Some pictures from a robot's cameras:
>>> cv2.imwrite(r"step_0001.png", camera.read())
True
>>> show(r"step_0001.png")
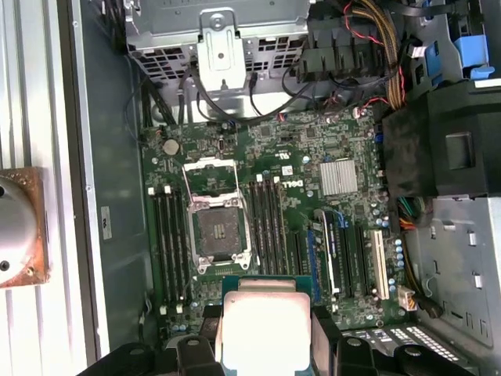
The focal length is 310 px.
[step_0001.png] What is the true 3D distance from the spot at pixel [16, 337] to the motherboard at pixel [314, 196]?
about 17.3 in
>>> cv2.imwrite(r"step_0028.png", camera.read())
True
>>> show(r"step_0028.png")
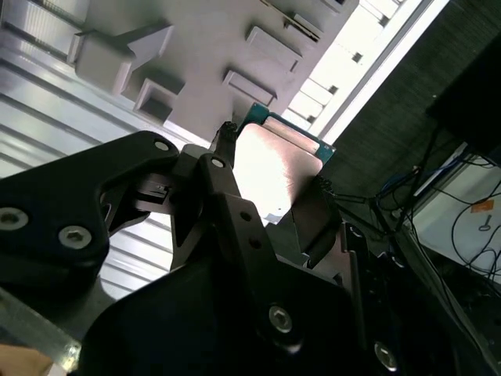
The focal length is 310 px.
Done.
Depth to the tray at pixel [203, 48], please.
about 12.3 in
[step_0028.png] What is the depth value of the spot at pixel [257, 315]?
about 2.4 in
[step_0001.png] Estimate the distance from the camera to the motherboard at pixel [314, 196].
about 15.7 in
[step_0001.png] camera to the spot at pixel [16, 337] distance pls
about 16.3 in
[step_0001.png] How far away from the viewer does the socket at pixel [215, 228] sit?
about 15.5 in
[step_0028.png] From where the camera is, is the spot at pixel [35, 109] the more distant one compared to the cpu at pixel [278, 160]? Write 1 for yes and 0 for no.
1
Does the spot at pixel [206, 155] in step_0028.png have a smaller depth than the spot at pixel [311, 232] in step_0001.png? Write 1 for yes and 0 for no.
1
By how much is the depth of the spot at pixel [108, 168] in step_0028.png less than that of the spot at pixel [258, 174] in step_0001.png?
12.4 in
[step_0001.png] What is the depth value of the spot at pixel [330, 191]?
about 15.4 in
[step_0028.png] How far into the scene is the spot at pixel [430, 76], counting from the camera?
about 43.7 in
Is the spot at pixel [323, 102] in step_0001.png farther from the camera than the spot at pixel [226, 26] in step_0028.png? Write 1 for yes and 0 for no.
1
